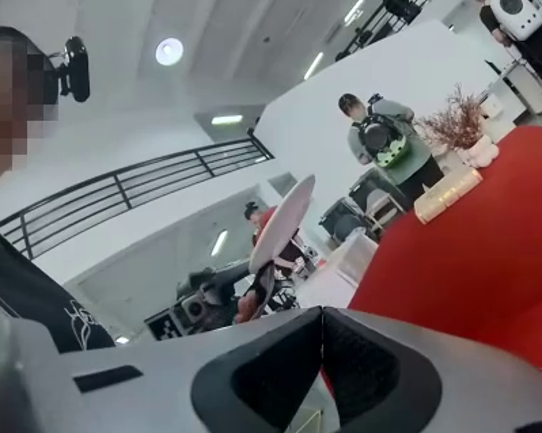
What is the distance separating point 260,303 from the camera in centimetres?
26.9

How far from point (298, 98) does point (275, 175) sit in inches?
61.88

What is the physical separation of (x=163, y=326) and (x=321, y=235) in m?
3.707

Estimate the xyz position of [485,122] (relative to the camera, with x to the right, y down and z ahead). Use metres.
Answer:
(2.528, -1.176, 1.473)

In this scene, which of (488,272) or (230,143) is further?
(230,143)

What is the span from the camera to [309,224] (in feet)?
12.663

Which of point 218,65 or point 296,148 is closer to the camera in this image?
point 296,148

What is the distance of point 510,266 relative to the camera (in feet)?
0.492

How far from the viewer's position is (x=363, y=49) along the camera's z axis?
2445 mm

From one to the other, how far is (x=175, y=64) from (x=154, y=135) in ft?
6.240

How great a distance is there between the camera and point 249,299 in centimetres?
27.0

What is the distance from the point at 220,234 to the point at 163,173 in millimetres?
1804

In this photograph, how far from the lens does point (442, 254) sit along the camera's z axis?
320 millimetres

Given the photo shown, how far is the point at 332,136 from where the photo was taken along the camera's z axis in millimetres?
3266

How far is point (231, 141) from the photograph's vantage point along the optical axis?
14.341 ft

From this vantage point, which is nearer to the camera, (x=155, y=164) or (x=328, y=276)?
(x=328, y=276)

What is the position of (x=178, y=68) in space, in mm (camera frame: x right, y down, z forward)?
(-2327, -3360, 4166)

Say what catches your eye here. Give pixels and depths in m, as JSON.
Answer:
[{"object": "plate", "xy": [279, 224], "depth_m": 0.223}]
